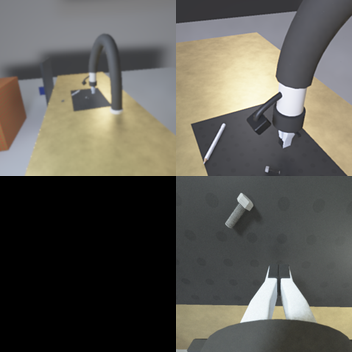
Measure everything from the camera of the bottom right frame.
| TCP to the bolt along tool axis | 21 mm. |
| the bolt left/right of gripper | Left. |
